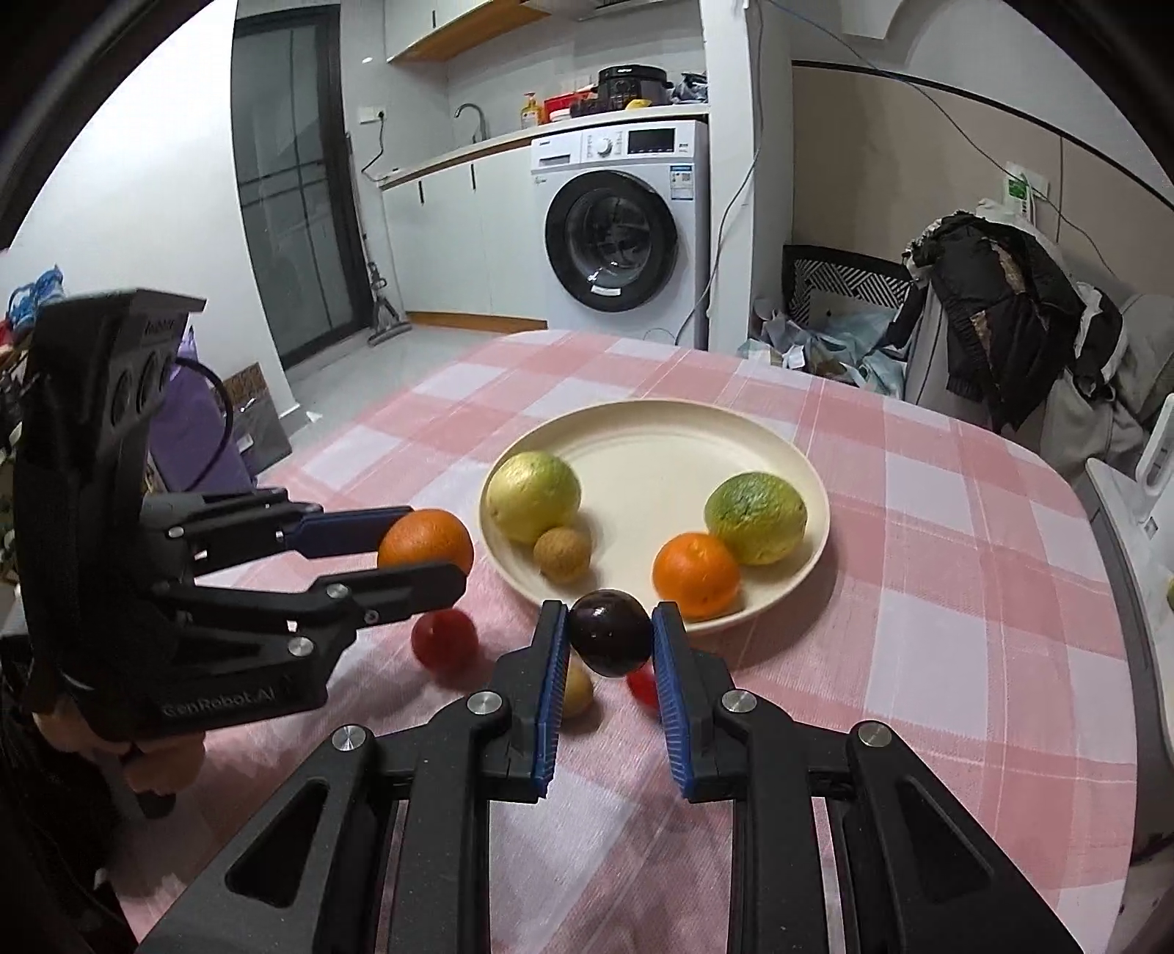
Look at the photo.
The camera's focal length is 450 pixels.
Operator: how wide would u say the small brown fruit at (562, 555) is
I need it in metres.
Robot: roughly 0.030 m
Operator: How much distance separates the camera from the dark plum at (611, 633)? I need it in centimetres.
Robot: roughly 11.3 cm
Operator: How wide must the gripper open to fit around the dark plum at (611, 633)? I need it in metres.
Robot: roughly 0.022 m
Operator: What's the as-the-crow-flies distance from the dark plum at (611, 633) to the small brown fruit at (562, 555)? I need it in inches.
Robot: roughly 4.4 in
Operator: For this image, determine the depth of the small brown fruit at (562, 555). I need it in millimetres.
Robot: roughly 221 mm
